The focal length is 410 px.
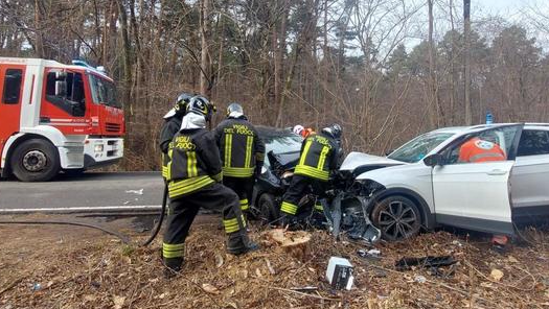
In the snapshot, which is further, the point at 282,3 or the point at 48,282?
the point at 282,3

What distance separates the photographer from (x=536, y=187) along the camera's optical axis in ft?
16.7

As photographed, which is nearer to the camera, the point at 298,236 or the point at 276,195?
the point at 298,236

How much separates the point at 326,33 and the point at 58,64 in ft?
34.2

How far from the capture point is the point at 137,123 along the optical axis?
14015 mm

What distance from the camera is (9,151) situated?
929 cm

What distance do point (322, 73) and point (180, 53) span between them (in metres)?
5.23

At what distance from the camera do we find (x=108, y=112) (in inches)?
397

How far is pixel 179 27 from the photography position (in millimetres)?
14040

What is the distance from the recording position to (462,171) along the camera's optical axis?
482 centimetres

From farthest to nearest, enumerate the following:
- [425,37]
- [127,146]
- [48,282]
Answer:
[425,37], [127,146], [48,282]

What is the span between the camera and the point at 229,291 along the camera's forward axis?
127 inches

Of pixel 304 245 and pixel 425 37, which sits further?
pixel 425 37

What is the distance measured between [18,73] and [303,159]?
766 centimetres

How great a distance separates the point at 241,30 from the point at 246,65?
131cm

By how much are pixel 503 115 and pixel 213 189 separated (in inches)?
727

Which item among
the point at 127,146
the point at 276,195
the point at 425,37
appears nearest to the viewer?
the point at 276,195

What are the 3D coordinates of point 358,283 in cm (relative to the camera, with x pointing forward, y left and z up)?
(338, -71, -110)

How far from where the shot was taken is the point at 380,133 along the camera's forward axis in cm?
1196

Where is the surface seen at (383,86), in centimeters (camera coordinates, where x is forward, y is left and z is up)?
(1270, -337, 210)

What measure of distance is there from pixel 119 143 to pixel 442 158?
26.9 feet

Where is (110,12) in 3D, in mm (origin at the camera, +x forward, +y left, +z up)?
(15765, 6087, 5267)

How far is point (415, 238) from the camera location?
4778 millimetres
